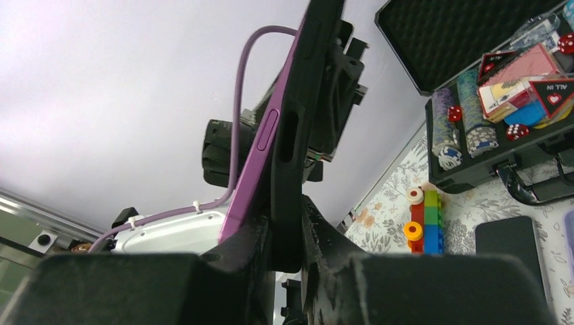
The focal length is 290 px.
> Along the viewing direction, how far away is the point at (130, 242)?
35.6 cm
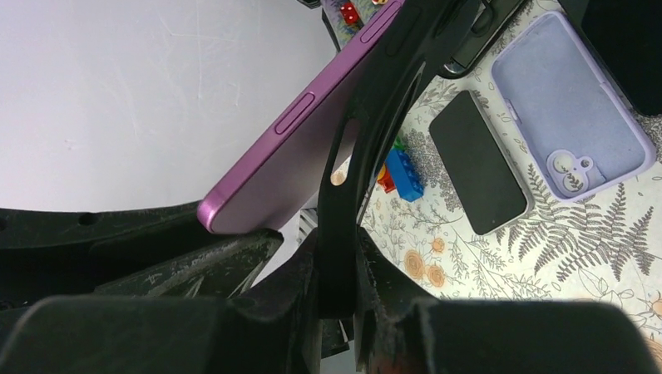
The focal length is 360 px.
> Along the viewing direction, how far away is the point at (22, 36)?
50.5 cm
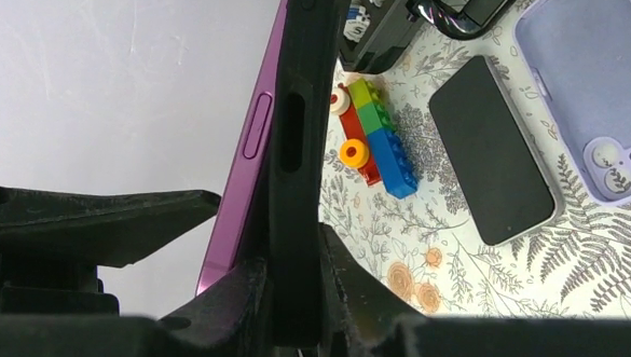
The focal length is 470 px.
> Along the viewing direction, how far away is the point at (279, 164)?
11.2 cm
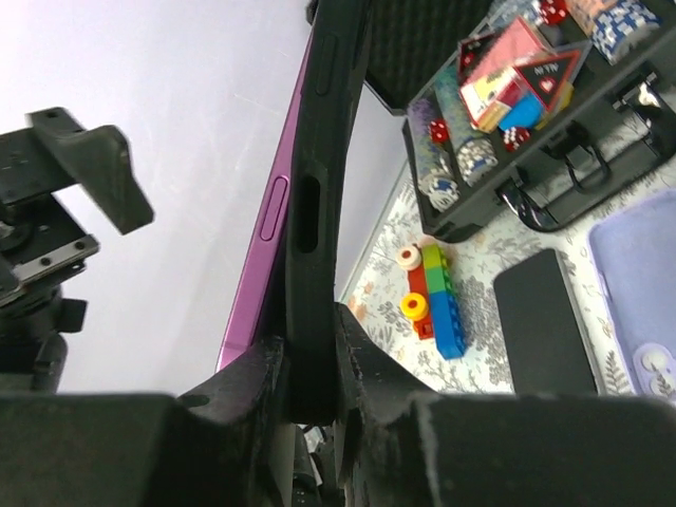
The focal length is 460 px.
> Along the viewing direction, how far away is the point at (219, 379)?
8.5 cm
